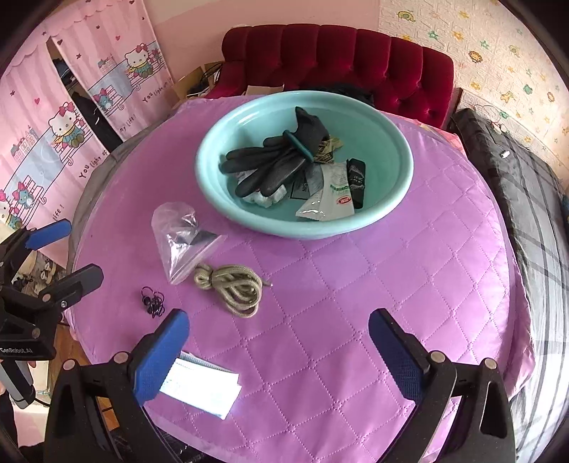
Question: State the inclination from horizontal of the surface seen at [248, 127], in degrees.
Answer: 71

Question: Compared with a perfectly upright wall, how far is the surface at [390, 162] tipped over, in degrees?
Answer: 22

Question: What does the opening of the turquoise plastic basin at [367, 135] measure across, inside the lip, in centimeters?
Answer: 25

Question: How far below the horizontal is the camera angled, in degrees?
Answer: 60

